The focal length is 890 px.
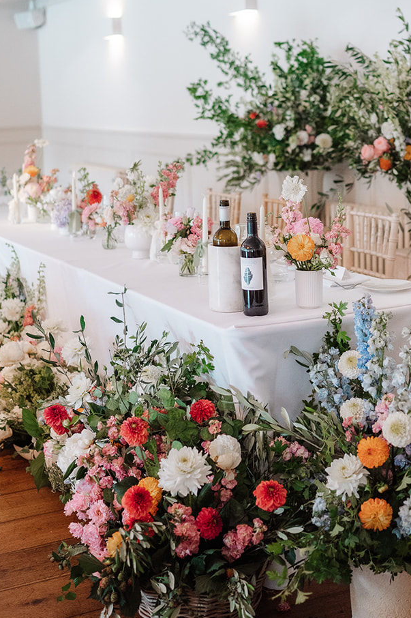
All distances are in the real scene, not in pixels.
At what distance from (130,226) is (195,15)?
13.2 feet

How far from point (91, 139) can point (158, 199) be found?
5898 mm

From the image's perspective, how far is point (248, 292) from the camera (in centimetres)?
270

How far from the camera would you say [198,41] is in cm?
720

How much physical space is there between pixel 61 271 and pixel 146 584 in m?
1.70

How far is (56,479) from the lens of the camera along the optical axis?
342cm

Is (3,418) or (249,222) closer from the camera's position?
(249,222)

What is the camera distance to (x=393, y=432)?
219 cm

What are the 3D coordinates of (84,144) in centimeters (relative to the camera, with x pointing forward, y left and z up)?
(981, 134, 182)

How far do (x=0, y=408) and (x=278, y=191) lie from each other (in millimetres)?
3137

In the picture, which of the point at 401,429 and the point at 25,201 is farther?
the point at 25,201

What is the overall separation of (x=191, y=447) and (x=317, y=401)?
0.37m

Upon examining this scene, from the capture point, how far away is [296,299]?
113 inches

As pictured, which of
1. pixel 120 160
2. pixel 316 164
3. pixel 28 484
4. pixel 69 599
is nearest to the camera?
pixel 69 599

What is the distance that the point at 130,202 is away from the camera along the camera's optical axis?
3874mm

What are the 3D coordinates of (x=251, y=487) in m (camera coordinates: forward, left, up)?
(2.56, -0.13, -0.50)

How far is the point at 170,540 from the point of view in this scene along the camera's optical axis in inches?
94.3

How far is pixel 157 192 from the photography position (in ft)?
12.8

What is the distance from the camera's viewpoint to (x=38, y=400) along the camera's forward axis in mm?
3651

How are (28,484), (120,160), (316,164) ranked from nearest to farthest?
(28,484), (316,164), (120,160)

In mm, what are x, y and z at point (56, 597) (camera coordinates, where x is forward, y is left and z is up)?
(2811, 452, -868)

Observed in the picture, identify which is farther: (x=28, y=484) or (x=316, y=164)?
(x=316, y=164)

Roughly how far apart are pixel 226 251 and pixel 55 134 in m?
8.47
